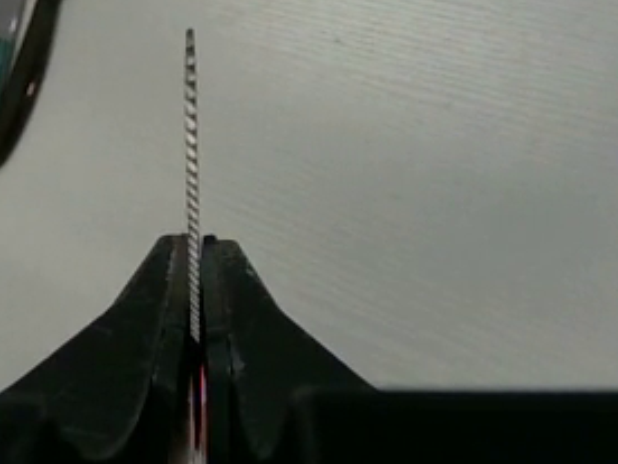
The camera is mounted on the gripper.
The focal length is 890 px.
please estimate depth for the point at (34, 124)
about 16.8 in

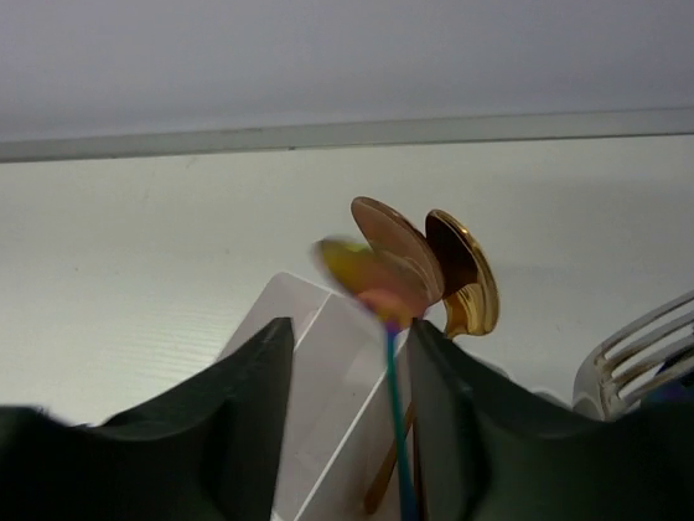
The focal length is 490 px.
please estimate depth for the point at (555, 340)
about 11.6 in

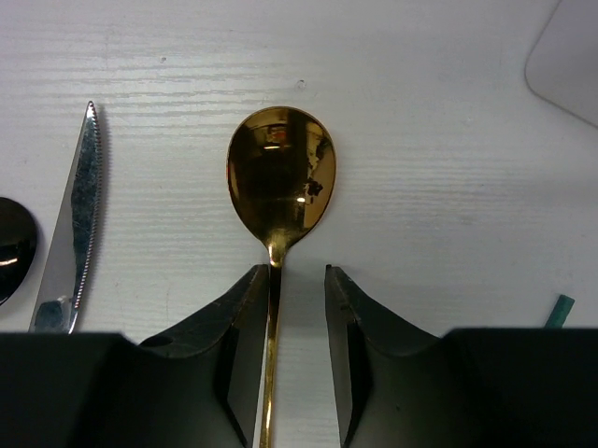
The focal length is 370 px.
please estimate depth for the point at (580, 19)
about 5.2 in

